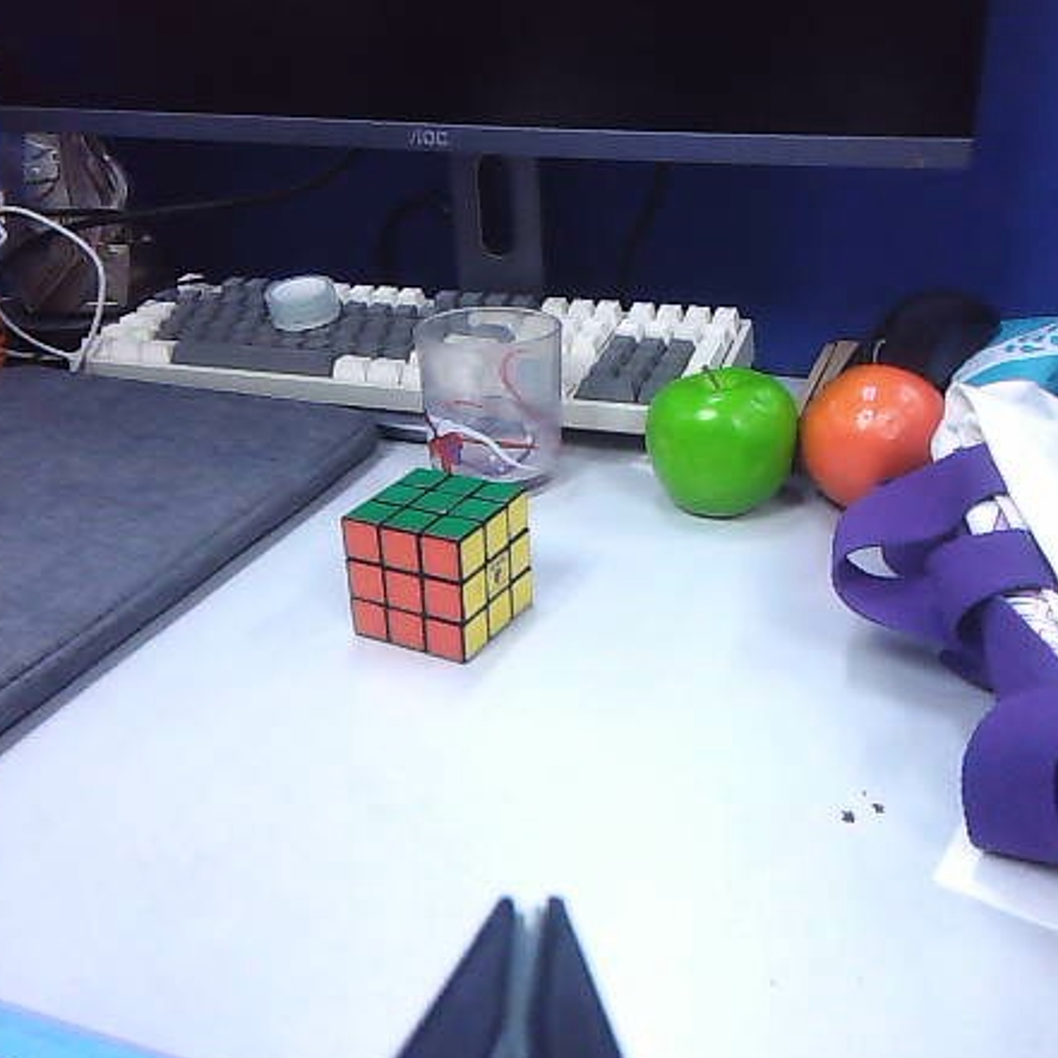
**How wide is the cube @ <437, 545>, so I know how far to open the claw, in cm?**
7.9 centimeters

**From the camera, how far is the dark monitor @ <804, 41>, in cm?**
57.0 centimeters

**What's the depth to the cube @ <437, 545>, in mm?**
434 millimeters

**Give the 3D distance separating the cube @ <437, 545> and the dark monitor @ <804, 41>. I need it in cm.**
33.5 centimeters

